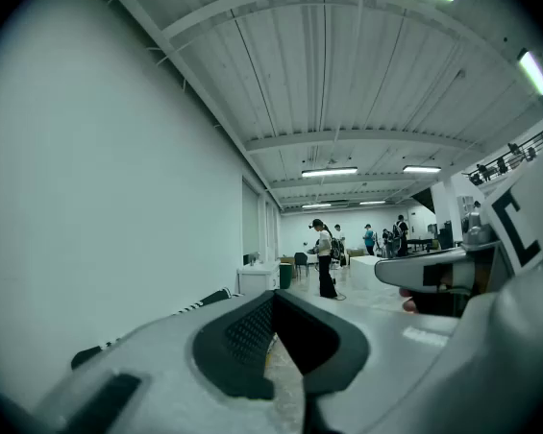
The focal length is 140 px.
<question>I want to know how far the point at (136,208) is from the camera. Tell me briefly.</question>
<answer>0.7 metres from the camera.</answer>
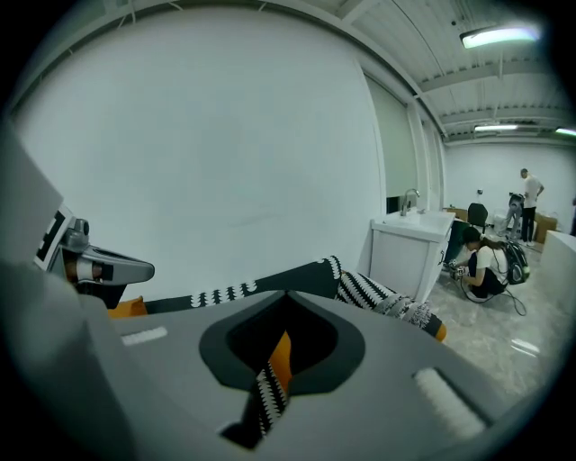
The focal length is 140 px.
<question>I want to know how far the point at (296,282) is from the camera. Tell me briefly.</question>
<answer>0.7 metres from the camera.</answer>
